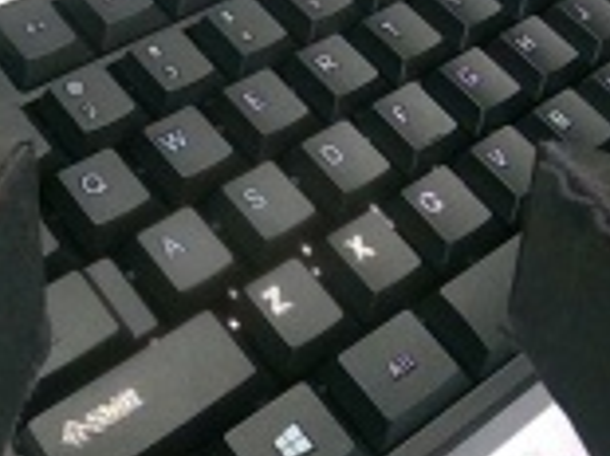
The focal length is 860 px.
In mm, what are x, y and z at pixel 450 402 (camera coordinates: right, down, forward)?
(25, 30, 148)

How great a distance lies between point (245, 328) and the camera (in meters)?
0.148

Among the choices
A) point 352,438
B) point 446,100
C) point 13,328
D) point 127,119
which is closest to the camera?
point 13,328

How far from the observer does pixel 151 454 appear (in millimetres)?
130

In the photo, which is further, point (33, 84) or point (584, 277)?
point (33, 84)

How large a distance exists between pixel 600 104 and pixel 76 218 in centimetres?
11.4

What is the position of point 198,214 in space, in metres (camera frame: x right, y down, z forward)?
(-0.020, -0.002, 0.160)

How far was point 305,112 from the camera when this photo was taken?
0.171m

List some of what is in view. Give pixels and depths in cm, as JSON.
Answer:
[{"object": "keyboard", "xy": [489, 5], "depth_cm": 19.7}]

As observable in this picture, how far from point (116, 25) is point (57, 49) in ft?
0.045

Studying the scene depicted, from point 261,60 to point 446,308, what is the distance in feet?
0.213

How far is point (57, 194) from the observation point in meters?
0.154

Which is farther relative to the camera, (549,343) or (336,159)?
(336,159)

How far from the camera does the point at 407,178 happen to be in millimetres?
172

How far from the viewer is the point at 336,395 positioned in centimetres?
14.4

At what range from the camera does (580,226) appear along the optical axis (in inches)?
3.89

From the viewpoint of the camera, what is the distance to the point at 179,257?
0.148 meters

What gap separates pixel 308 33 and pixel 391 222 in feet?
0.156
